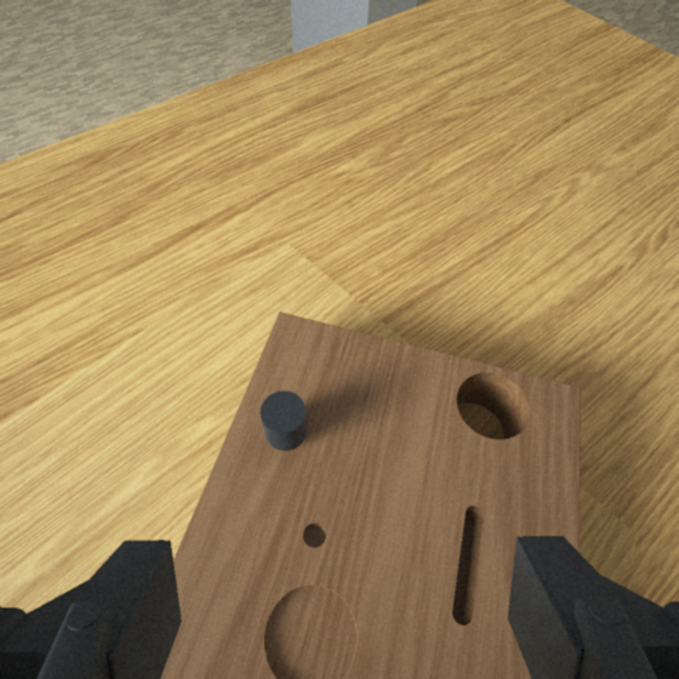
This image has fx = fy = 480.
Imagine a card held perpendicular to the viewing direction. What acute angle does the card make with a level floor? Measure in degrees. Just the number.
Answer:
32
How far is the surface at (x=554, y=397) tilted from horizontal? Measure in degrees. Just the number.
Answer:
0
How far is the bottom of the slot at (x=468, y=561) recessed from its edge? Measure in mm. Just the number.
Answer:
15
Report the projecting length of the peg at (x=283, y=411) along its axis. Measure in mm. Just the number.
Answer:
26
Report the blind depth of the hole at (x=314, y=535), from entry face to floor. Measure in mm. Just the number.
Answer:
6
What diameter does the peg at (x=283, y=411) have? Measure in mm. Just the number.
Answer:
22
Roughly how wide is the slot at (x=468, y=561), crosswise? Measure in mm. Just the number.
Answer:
9
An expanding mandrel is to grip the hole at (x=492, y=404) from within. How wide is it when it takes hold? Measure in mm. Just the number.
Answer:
40
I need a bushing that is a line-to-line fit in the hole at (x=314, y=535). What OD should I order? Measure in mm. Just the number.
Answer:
11
